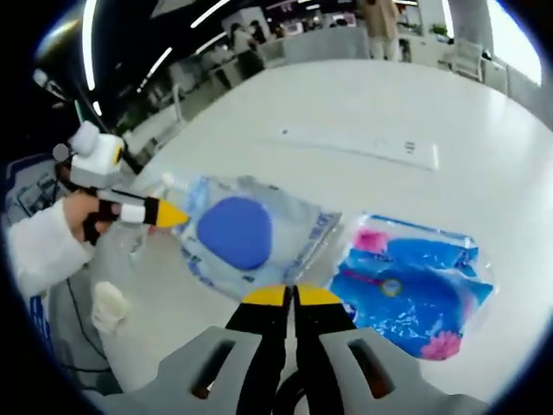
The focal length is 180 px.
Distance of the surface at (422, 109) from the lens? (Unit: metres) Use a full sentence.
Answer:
Relative to the camera, the surface at (422, 109) sits at a depth of 0.236 m.
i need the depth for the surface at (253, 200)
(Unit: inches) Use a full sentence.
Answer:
Relative to the camera, the surface at (253, 200) sits at a depth of 7.9 in.
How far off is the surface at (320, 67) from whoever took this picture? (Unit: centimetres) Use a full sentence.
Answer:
The range from the camera to the surface at (320, 67) is 54.0 cm.
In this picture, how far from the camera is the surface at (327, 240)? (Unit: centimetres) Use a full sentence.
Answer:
The surface at (327, 240) appears at a camera distance of 16.1 cm.
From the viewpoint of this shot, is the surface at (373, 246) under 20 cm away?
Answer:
yep
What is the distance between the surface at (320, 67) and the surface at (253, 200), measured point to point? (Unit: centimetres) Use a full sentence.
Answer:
As the crow flies, the surface at (320, 67) to the surface at (253, 200) is 62.9 cm.
